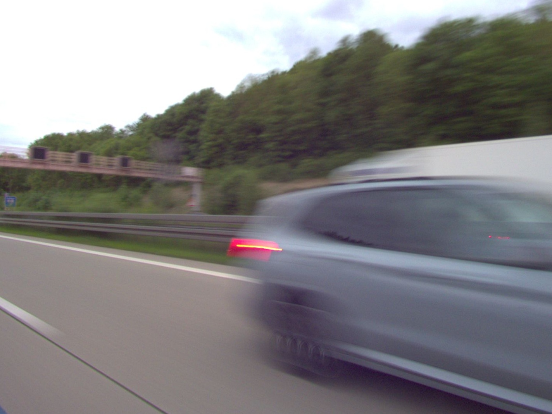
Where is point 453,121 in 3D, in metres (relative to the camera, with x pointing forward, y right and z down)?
(44.02, 20.50, -9.60)

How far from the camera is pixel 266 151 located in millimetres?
66101

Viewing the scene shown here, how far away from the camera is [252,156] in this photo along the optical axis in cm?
6472

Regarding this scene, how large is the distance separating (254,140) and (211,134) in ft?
28.7

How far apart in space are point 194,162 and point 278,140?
2472 centimetres

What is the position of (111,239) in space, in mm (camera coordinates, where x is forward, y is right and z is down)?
(15968, -6713, 1270)

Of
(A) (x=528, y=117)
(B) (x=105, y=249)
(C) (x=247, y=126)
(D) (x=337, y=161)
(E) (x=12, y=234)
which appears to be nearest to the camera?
(B) (x=105, y=249)

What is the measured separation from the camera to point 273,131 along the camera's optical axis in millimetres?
59086

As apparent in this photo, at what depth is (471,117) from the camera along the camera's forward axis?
44.6 meters

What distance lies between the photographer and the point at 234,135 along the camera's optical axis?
261ft

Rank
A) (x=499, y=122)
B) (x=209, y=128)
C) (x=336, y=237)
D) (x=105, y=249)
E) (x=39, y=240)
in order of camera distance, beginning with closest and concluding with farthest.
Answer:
(x=336, y=237) < (x=105, y=249) < (x=39, y=240) < (x=499, y=122) < (x=209, y=128)

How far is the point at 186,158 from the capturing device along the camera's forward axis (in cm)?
7818

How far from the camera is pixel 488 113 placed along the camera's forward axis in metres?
39.1

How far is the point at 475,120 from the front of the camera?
41674mm

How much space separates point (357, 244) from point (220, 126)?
6709 centimetres

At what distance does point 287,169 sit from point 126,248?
4496 centimetres

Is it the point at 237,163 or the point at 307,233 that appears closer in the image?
the point at 307,233

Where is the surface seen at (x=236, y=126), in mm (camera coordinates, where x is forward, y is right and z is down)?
(66638, -6804, -13443)

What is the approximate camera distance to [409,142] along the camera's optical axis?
45.3 metres

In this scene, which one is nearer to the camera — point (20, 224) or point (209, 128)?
point (20, 224)

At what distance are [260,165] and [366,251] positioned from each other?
57981 mm

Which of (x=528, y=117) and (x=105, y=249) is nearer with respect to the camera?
(x=105, y=249)

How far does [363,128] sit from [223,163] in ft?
81.8
